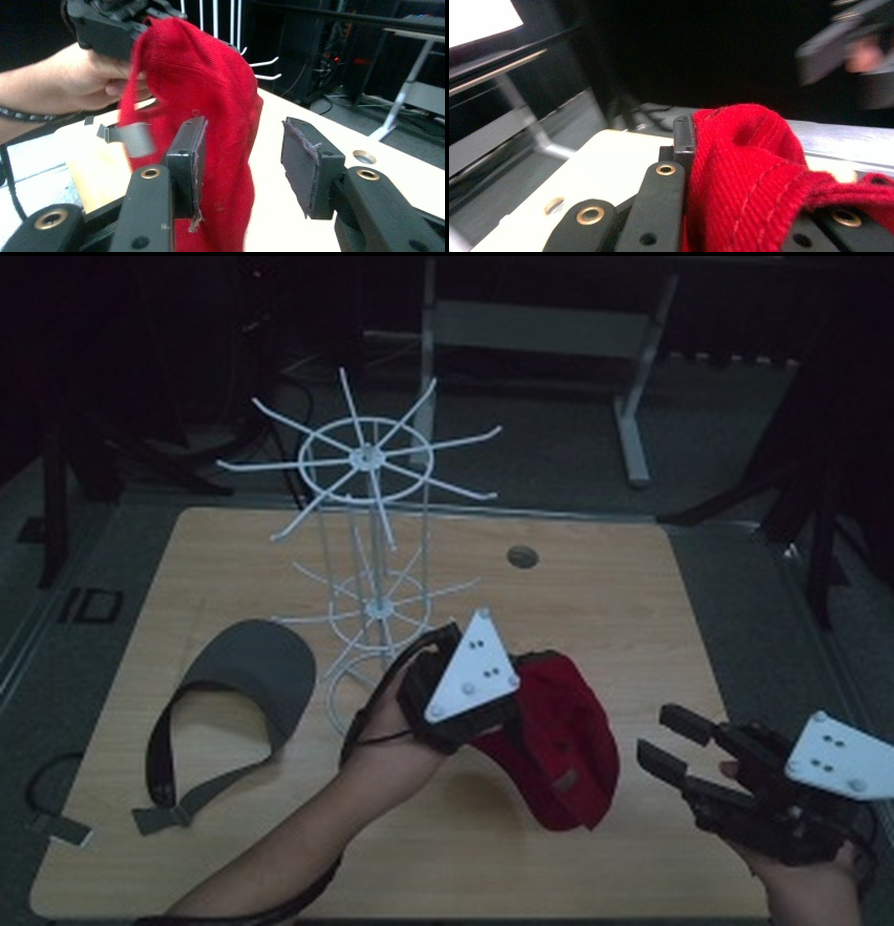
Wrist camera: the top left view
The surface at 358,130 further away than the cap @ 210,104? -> yes
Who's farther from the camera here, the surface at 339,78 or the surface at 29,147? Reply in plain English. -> The surface at 339,78 is more distant.
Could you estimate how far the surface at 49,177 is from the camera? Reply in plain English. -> 1.24 m.
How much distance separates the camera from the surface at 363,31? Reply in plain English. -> Close to 1.72 m.
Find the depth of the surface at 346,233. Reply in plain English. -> That's 0.06 m.
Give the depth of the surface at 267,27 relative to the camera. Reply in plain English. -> That's 1.68 m.
